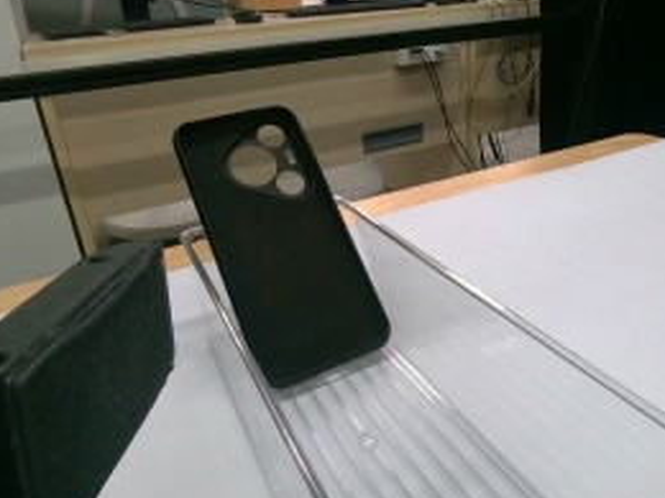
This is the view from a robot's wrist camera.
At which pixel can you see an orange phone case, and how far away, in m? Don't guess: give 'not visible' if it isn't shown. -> not visible
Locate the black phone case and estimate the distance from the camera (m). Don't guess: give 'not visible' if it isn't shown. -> (282, 246), 0.319 m
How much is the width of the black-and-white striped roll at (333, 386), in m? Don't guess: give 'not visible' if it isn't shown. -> not visible
